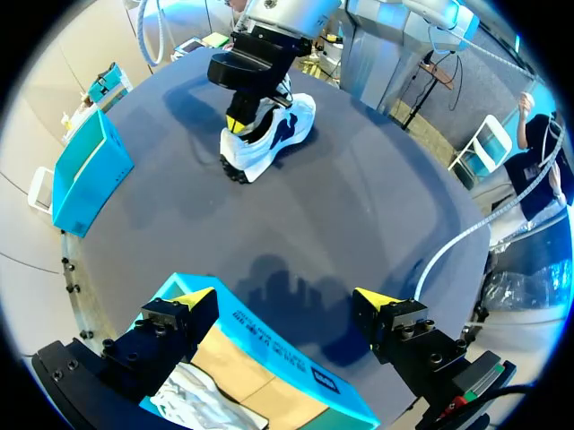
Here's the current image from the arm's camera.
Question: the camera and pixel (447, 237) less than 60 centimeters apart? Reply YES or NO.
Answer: YES

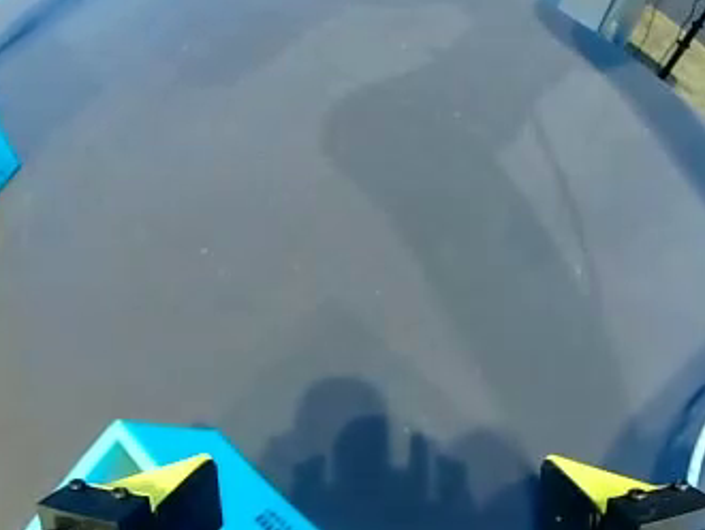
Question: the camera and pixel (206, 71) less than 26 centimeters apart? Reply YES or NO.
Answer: NO

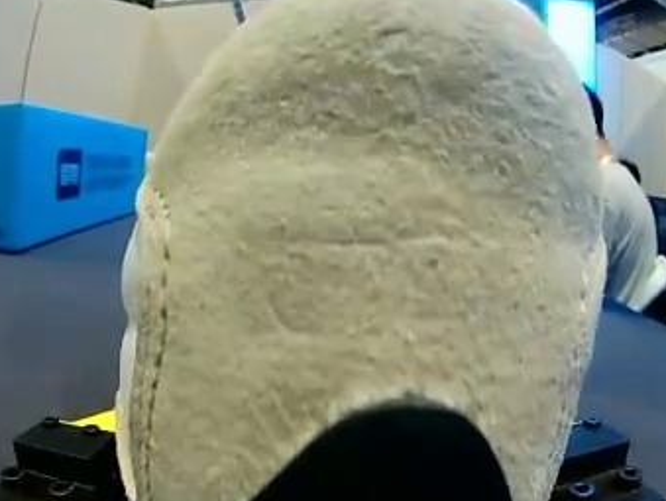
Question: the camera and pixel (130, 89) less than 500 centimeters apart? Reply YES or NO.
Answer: YES

